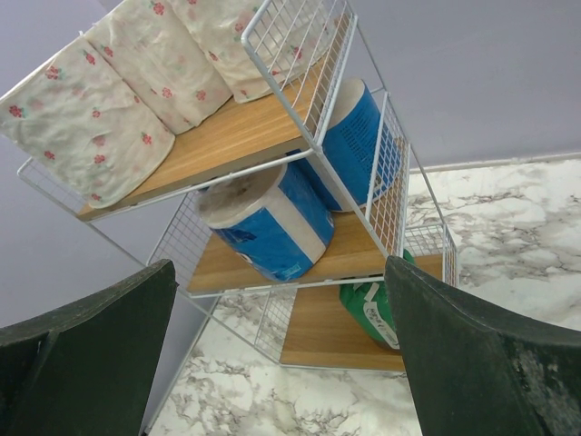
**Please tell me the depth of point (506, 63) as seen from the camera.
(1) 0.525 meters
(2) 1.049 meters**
(1) 0.525 meters

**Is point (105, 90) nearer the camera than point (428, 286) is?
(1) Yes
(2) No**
(2) No

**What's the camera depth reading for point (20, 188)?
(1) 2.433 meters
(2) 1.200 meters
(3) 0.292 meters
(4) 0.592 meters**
(4) 0.592 meters

